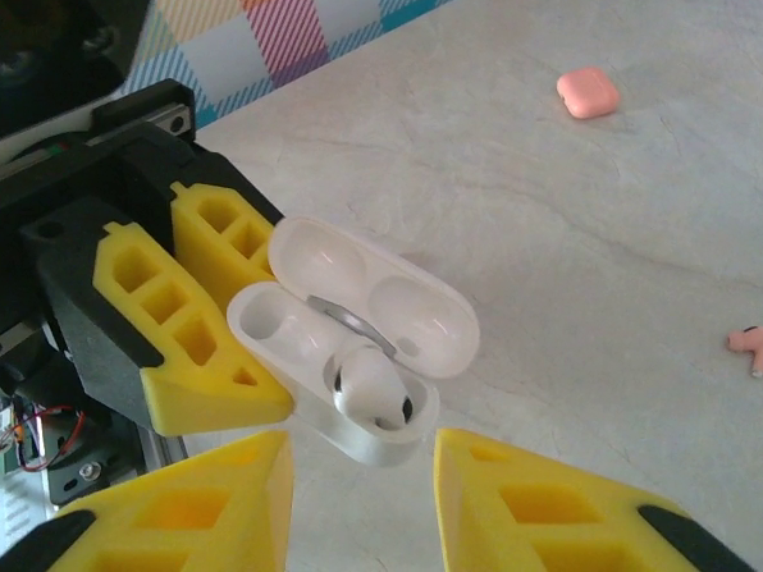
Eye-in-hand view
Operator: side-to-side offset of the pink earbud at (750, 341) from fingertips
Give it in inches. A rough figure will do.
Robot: 10 right
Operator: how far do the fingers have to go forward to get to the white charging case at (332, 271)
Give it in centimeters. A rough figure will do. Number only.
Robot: 5
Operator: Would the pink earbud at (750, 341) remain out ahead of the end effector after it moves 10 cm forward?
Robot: yes
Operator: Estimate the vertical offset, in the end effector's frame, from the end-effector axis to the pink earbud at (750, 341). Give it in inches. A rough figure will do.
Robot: 4 down
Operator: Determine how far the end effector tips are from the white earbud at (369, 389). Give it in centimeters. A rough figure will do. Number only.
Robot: 2
